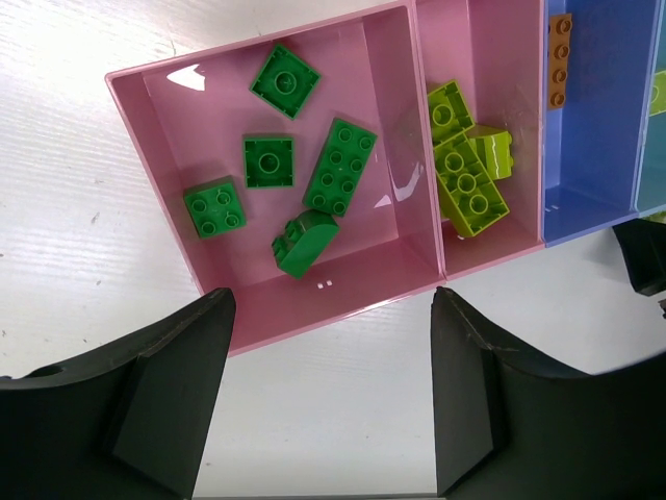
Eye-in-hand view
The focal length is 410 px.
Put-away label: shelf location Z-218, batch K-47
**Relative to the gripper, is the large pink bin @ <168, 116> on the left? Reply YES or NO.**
YES.

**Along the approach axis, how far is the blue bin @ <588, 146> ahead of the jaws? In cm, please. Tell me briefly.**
Close to 17.7 cm.

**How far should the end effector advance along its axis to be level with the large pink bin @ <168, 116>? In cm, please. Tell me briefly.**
14.6 cm more.

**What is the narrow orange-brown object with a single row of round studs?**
It is a toy building brick.

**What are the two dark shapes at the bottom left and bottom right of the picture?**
Gripper fingers

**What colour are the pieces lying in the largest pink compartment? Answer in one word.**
Green

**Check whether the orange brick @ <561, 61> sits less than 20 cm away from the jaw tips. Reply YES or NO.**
NO.

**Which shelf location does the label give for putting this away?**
Z-218

